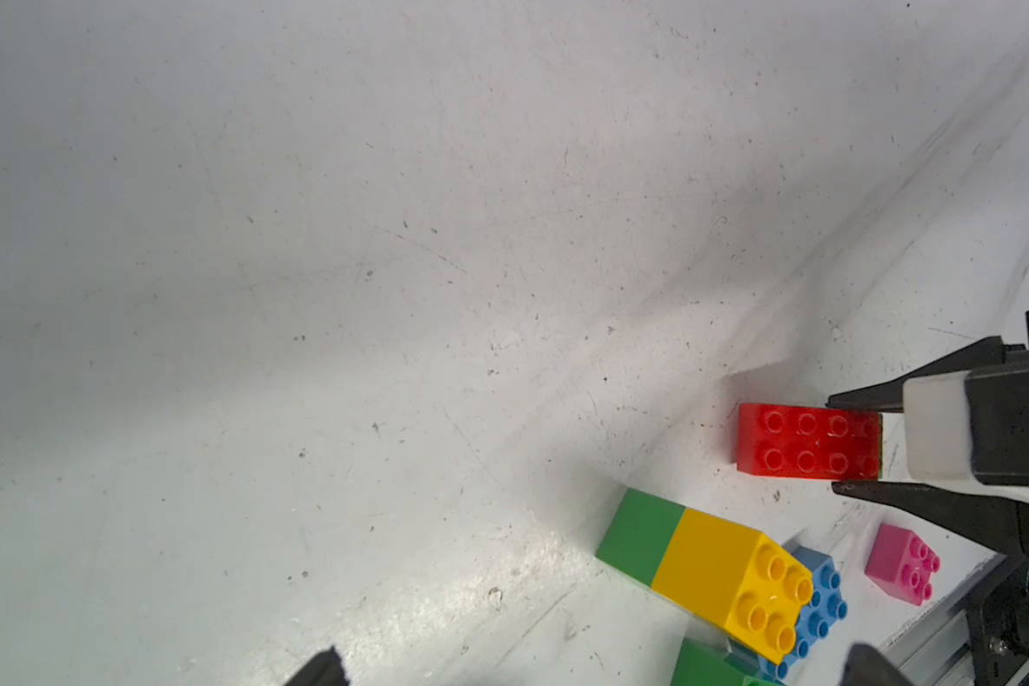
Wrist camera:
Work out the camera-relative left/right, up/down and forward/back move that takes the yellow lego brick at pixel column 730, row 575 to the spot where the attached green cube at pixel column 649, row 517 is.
Left 2.0 centimetres, up 0.5 centimetres, forward 4.3 centimetres.
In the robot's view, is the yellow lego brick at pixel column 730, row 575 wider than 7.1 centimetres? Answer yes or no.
No.
